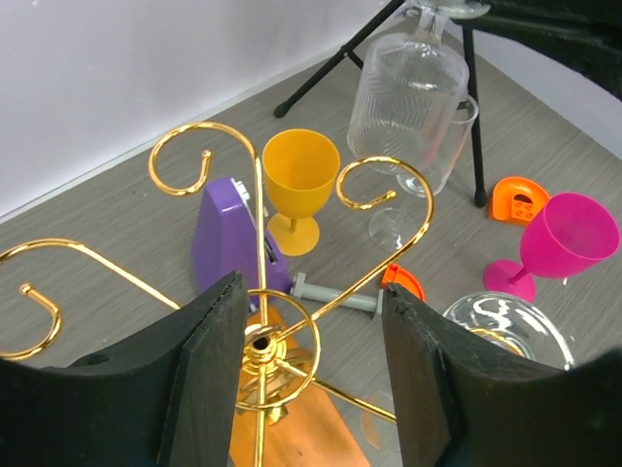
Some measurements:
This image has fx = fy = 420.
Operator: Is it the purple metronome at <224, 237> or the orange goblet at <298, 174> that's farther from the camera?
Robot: The orange goblet is farther.
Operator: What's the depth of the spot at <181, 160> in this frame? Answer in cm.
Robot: About 64.4 cm.
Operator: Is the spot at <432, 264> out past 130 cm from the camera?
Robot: Nope.
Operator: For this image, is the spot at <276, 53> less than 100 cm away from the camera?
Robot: Yep.
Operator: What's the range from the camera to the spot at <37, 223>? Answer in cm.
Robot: The spot at <37, 223> sits about 57.3 cm away.
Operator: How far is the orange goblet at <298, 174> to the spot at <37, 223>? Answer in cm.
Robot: They're about 36.7 cm apart.
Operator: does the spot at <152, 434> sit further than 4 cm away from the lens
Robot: Yep.
